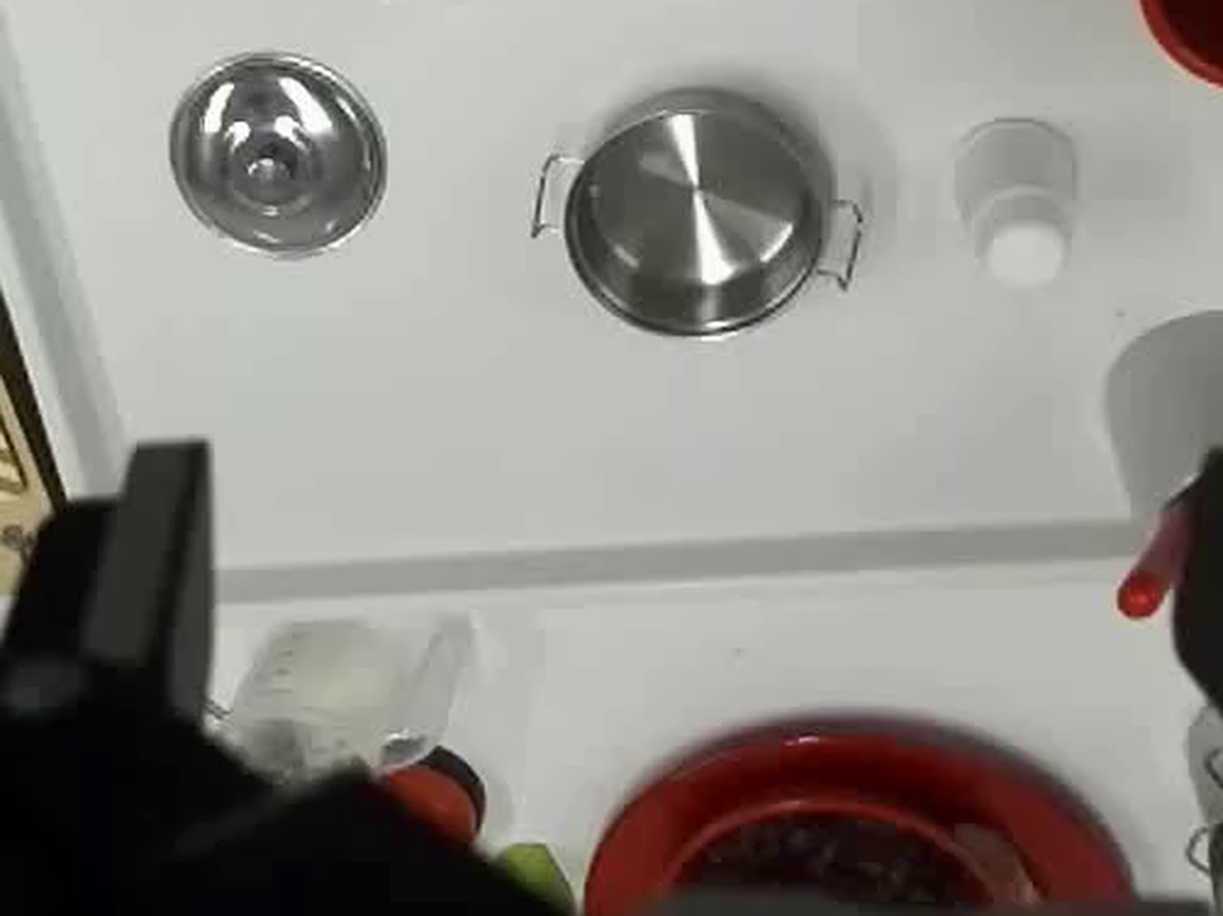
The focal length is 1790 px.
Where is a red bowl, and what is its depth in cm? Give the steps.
Location: (822, 805)
Edge pixels: (605, 827), (1087, 802)
Span in pixels = sqrt((1087 - 605)**2 + (827 - 802)**2) = 483 px
Real span ~ 22.3 cm
Distance from the camera = focal length * real span / span in pixels = 1790 * 22.3 / 483 = 82.6 cm
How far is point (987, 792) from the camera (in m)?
0.826
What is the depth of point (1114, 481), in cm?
75.2
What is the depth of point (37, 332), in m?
0.811
